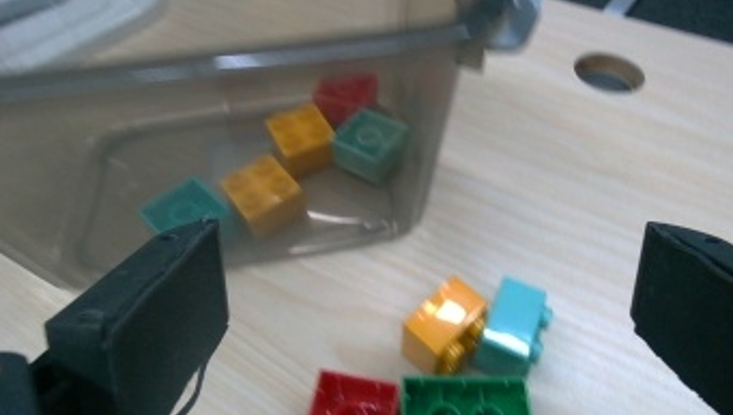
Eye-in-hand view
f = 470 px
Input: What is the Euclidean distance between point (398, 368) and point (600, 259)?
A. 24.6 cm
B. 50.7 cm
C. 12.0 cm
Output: C.
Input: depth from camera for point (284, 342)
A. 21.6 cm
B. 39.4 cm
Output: A.
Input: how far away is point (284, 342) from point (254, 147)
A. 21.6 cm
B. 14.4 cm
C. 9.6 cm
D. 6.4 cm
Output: C.
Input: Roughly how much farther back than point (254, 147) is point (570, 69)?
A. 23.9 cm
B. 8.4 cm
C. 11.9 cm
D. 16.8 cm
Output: D.
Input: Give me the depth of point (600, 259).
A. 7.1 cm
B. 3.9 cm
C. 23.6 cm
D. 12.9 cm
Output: C.
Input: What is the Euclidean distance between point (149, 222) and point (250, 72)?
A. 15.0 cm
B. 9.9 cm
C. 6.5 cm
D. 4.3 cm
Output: B.
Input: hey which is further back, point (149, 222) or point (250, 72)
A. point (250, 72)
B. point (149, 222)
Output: B.
